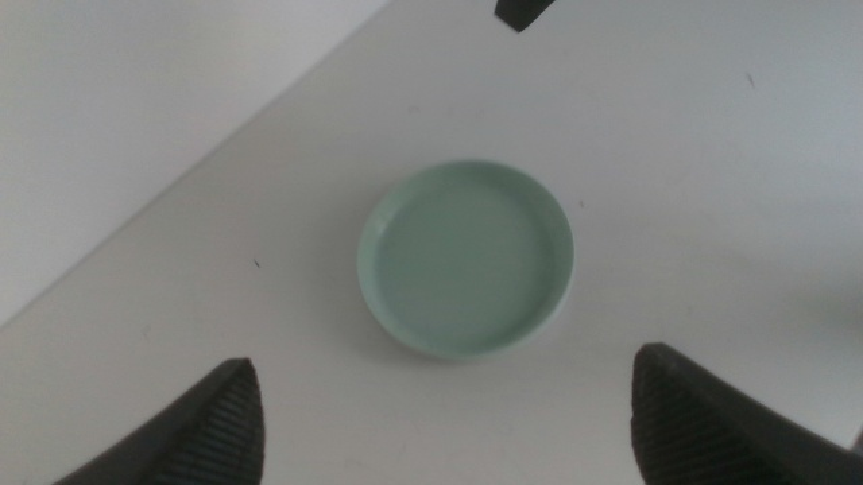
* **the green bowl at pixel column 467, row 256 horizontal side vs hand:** right
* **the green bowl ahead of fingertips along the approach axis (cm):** 41
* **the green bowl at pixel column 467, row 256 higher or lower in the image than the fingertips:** higher
